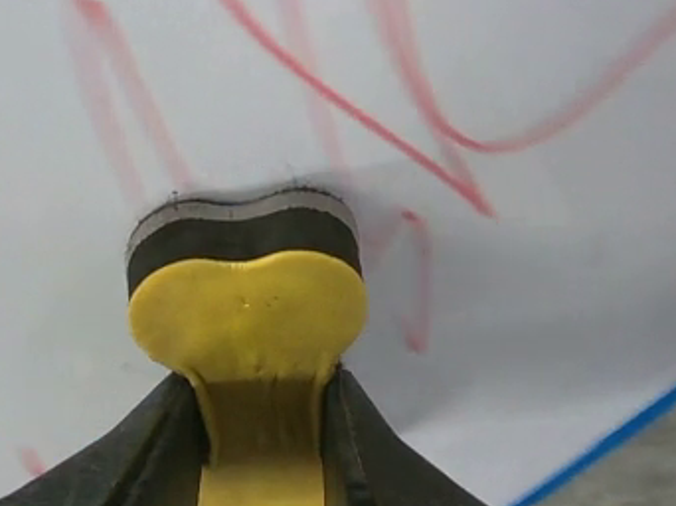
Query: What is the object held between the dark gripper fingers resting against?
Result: A white surface with drawn marks.
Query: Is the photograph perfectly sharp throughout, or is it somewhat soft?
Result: It is somewhat soft.
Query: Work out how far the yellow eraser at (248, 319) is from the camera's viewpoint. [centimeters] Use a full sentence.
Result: The image puts the yellow eraser at (248, 319) at a depth of 11.9cm.
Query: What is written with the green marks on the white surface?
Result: The marks are red, not green.
